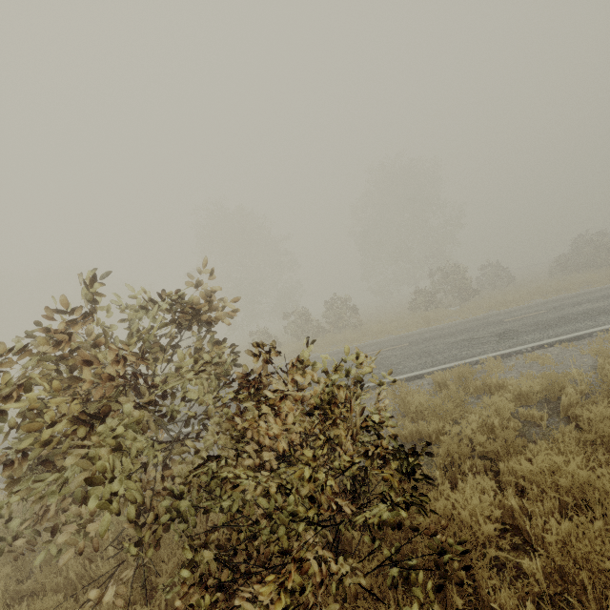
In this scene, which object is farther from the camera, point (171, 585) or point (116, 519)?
point (116, 519)

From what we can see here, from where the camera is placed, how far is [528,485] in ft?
11.6

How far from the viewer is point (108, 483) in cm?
236

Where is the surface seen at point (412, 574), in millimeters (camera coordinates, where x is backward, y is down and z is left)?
(-2436, 2150, -856)

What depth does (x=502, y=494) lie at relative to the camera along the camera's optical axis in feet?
12.7

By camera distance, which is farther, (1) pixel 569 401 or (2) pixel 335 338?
(2) pixel 335 338

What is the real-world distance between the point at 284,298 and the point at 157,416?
1373 inches

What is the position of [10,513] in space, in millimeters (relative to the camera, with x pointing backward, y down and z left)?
(-3947, 2695, 3818)

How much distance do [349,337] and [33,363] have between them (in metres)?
16.0

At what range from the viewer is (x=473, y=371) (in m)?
6.82

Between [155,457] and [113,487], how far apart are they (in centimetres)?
84

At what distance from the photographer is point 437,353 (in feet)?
32.7

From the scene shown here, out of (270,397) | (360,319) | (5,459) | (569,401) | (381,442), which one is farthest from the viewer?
(360,319)

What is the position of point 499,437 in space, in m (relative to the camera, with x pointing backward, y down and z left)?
(-4.39, 1.91, -2.80)

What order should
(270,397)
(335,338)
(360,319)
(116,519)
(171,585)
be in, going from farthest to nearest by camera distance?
(360,319)
(335,338)
(116,519)
(171,585)
(270,397)

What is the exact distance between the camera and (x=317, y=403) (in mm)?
2158

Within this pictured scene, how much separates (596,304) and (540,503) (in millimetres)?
11970

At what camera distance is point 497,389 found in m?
6.25

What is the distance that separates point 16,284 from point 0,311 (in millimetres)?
4679

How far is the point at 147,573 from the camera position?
3.62m

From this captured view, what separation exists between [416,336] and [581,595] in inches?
457

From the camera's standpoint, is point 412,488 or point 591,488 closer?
point 412,488
